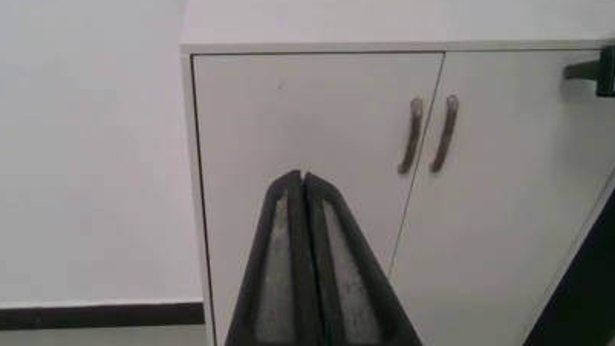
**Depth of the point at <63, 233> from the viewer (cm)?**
About 97cm.

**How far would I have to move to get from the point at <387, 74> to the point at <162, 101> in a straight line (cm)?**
About 44cm.

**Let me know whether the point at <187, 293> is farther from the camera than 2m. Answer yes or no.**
No.

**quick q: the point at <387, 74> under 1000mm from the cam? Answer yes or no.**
Yes.

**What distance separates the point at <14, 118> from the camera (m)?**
About 0.82m.

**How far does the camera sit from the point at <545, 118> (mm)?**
About 613mm.

